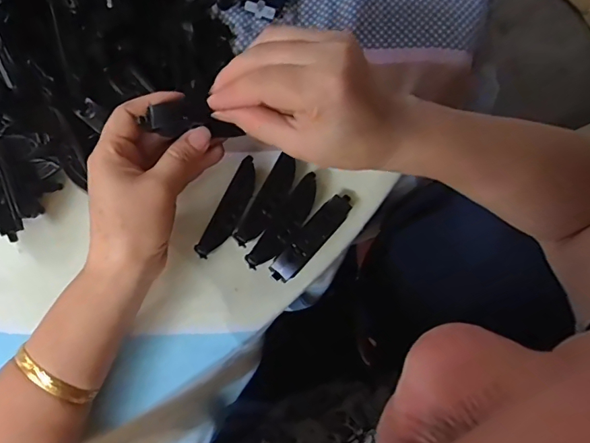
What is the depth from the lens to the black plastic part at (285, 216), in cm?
33.2
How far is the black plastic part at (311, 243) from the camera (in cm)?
32.9
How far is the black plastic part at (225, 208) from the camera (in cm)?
33.8
